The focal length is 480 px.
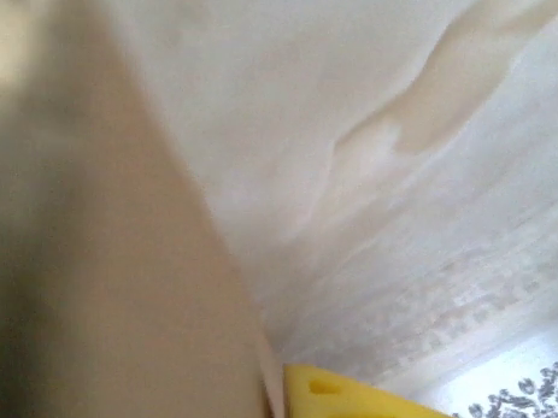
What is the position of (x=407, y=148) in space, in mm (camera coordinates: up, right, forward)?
(12, 25, 93)

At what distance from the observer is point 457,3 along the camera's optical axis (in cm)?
6.6

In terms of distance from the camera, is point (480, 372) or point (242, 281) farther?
point (480, 372)

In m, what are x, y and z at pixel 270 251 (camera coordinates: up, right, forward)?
(-0.009, -0.002, 0.105)

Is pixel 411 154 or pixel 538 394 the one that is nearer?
pixel 411 154

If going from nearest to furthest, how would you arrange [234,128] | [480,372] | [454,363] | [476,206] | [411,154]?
[234,128] < [411,154] < [476,206] < [454,363] < [480,372]

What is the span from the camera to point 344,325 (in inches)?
7.13

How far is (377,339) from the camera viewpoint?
0.737 ft

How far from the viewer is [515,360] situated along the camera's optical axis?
0.48 metres

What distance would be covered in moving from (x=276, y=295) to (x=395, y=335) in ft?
0.41

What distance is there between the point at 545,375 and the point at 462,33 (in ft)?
1.62

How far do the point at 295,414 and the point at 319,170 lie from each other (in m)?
0.04

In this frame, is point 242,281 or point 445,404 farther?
point 445,404

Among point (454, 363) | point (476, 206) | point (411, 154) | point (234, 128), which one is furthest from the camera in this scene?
point (454, 363)

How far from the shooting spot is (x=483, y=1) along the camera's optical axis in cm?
6.8

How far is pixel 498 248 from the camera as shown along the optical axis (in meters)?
0.18

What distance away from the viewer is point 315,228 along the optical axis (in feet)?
0.34

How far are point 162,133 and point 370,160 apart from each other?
43 mm

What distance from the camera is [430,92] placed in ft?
0.26

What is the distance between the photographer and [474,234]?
0.15 meters

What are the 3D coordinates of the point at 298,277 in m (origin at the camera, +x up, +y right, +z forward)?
(-0.018, 0.005, 0.124)

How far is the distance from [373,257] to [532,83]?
0.06 meters

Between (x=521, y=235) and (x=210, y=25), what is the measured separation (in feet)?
0.52
